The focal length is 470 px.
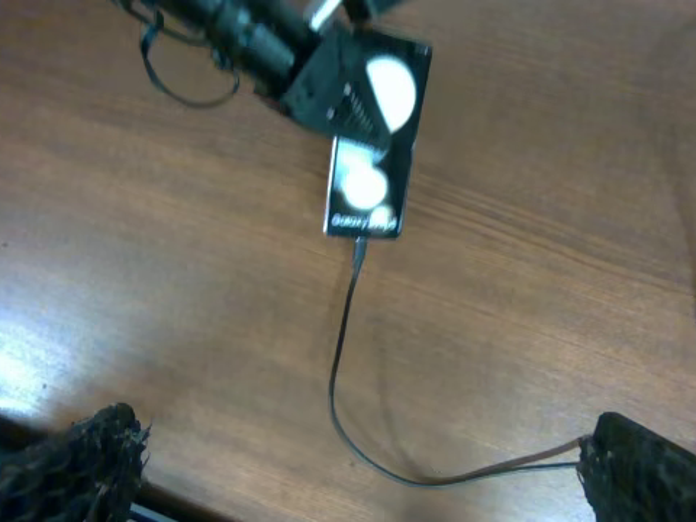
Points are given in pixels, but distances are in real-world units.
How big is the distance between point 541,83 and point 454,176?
12.9 centimetres

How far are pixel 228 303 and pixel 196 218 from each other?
92 mm

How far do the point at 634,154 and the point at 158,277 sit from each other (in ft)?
1.54

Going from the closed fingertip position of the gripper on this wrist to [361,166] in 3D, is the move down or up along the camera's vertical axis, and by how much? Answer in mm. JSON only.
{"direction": "up", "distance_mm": 113}

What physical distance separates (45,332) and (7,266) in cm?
8.3

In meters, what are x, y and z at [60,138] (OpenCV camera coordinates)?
(-0.303, -0.129, 0.505)

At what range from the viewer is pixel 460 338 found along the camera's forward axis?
419mm

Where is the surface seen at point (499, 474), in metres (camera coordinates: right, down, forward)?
(0.130, 0.183, 0.397)

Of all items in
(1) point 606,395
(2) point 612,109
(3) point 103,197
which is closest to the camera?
(1) point 606,395

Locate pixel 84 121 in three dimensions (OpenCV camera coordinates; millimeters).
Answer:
(-277, -148, 506)

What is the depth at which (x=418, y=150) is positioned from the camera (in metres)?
0.46

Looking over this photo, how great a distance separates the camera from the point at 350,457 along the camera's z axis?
16.32 inches

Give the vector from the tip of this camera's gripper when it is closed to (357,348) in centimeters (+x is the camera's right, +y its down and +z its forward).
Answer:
(0.5, 4.5, 33.5)

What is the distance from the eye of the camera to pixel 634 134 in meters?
0.43

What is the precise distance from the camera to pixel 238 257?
0.46m

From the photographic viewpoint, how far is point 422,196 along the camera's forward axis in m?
0.45

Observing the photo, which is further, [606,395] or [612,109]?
[612,109]

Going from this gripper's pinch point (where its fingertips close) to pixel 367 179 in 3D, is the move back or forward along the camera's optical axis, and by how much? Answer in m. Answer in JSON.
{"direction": "forward", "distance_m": 0.299}

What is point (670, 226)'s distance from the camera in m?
0.41

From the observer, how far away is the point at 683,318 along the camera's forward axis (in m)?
0.40

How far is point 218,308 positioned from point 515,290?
0.28 m

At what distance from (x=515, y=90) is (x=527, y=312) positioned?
217mm

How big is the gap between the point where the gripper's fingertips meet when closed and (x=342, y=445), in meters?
0.35

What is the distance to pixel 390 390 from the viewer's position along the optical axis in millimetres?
420

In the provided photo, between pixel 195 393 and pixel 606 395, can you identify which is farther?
pixel 195 393

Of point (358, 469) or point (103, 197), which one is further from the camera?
point (103, 197)

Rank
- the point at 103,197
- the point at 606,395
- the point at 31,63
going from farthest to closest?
the point at 31,63, the point at 103,197, the point at 606,395
